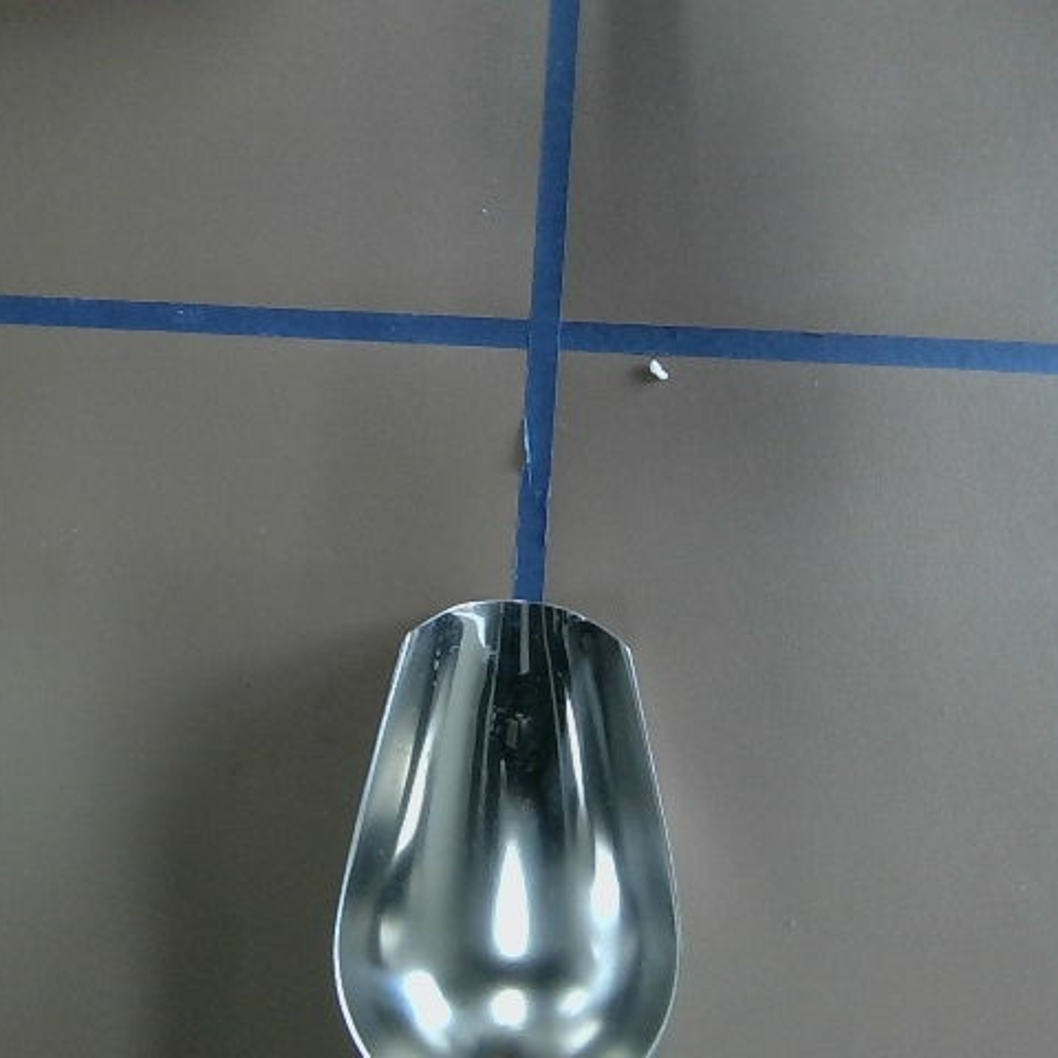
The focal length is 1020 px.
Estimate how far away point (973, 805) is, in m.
0.33
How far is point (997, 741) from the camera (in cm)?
32.6
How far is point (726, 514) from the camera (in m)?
0.33
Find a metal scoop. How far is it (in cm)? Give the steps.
Location: (510, 920)
Edges: (355, 829), (664, 829)
Span in the image = 664 - 355 = 309 px
Actual span: about 9.2 cm
Depth = focal length * actual span / span in the image = 1020 * 9.2 / 309 = 30.4 cm
